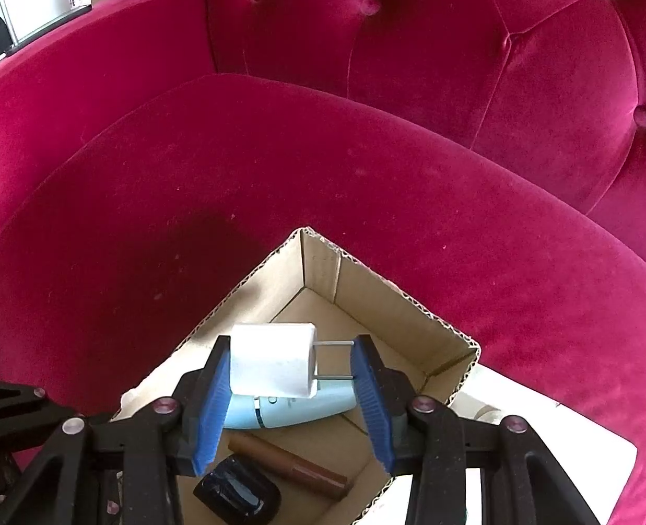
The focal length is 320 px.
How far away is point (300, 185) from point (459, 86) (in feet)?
0.727

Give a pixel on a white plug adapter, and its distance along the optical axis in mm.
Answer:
[272, 361], 106 mm

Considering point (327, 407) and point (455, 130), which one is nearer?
point (327, 407)

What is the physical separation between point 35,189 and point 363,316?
0.453 m

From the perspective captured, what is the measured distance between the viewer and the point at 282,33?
1.216 ft

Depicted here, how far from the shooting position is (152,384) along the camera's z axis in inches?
5.30

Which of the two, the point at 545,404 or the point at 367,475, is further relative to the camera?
the point at 545,404

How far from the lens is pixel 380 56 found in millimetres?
331

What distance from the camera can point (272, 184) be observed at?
0.293 metres

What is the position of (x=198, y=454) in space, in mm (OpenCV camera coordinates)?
(-29, 47, 64)

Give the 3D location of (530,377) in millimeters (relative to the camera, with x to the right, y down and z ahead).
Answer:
(159, 86, 194)

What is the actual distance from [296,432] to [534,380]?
7.00 inches

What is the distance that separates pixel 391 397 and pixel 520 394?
172mm

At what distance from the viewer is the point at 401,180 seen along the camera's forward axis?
11.69 inches

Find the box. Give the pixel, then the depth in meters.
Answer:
[406, 316], 0.166 meters

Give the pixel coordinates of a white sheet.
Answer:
(581,450)

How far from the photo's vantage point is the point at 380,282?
162 mm

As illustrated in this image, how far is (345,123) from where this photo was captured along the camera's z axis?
1.148 ft

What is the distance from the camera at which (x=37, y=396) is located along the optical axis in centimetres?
10.7

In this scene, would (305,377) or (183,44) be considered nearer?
(305,377)

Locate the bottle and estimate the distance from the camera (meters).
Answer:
(301, 413), 0.167 meters
